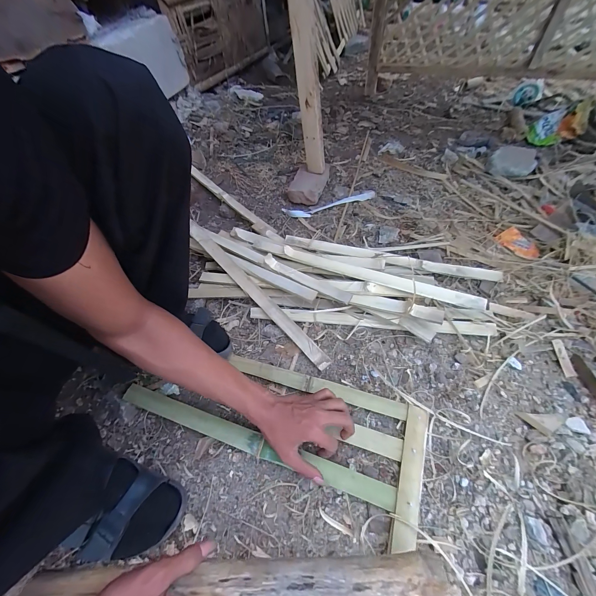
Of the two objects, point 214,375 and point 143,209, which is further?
point 214,375

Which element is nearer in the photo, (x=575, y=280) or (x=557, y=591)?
(x=557, y=591)

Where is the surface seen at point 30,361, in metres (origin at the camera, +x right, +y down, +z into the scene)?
(-0.305, 0.072, 0.300)

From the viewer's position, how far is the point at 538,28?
0.993 meters

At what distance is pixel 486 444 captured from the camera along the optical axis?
413 millimetres

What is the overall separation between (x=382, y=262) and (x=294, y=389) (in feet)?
1.117

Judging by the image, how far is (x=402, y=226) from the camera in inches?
27.87

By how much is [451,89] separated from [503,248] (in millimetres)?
1043

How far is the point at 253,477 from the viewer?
40.3 cm

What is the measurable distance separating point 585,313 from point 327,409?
55.0 cm

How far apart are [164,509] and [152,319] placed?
268 mm

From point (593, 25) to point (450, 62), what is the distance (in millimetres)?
431

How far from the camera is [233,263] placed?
0.606 meters

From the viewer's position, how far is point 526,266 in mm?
571

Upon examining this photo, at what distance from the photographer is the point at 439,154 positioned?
36.95 inches

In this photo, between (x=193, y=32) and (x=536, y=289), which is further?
(x=193, y=32)

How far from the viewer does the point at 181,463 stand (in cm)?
42.1

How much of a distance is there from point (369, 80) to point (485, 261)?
1122 mm

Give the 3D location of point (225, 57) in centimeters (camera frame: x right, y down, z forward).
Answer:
(-31.9, -106.1, 116.1)

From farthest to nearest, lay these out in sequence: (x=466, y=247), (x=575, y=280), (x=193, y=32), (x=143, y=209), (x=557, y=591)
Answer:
(x=193, y=32), (x=466, y=247), (x=575, y=280), (x=557, y=591), (x=143, y=209)

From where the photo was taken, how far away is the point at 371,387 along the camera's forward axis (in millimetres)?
478

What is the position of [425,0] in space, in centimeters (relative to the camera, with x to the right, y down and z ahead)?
(57.2, -132.9, 117.7)

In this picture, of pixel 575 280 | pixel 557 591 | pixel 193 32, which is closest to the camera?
pixel 557 591
